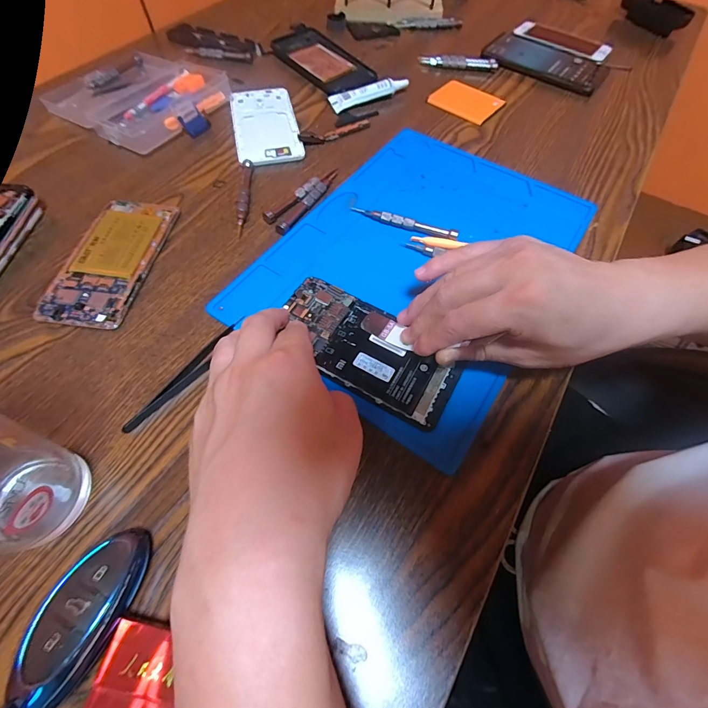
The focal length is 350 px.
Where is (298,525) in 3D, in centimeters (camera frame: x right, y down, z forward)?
(-2.2, 6.8, 14.0)

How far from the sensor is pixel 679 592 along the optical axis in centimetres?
23.9

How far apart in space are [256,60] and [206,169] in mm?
247

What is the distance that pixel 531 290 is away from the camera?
0.200 m

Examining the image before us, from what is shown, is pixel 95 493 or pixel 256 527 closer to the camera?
pixel 256 527

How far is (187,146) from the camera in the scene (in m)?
0.406

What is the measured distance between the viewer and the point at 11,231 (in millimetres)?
311

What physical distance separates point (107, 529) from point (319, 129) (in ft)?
1.442

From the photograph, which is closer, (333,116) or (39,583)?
(39,583)

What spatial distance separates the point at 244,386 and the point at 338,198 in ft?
0.837

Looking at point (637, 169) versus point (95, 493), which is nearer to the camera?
point (95, 493)

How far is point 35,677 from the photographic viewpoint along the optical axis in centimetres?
16.5

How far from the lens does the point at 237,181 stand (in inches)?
14.39

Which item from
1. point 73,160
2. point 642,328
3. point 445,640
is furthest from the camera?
point 73,160

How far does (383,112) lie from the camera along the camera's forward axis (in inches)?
17.51

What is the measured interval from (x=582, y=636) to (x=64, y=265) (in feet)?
1.700

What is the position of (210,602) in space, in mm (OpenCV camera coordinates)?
(-51, 88, 126)

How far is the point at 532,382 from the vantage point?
268 millimetres

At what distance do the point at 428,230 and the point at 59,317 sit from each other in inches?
12.60

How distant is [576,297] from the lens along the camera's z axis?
0.205 meters

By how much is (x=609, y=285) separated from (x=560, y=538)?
234 mm

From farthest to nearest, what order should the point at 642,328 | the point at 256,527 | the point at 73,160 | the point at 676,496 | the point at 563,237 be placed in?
the point at 73,160 > the point at 563,237 > the point at 676,496 > the point at 642,328 > the point at 256,527

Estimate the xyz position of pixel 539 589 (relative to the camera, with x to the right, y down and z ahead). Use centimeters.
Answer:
(15.9, 20.3, 30.6)
